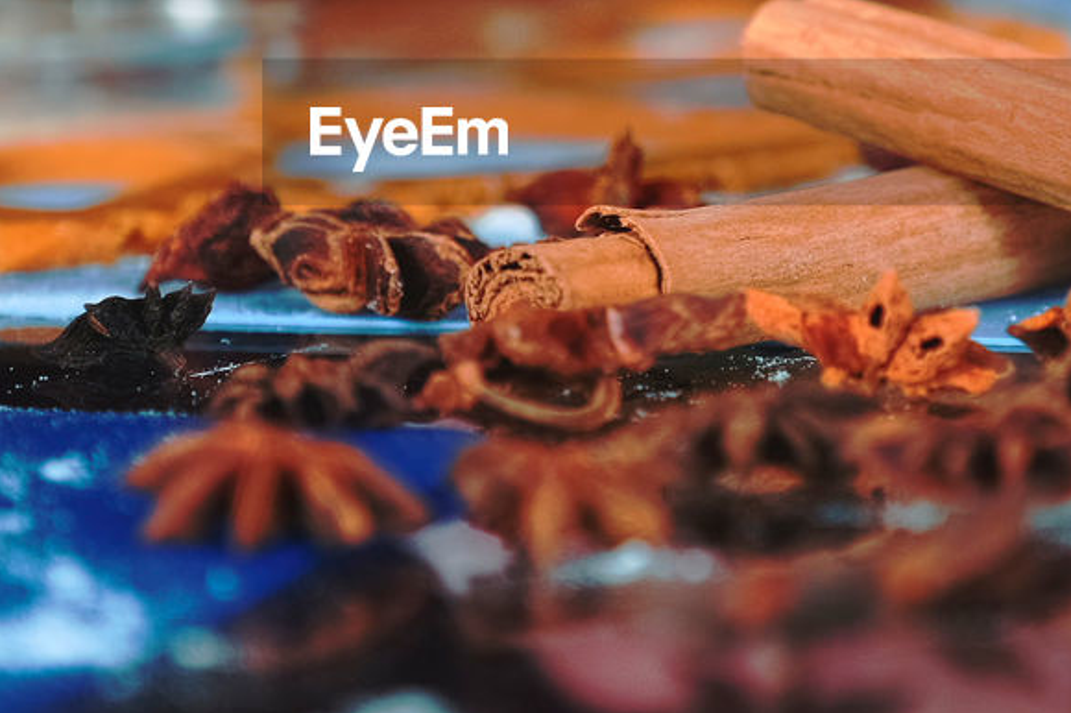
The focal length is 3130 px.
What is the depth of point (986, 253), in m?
0.272
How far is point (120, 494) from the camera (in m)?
0.232
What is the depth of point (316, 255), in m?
0.270
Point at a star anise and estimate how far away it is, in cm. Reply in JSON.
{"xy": [577, 351], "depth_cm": 24.8}
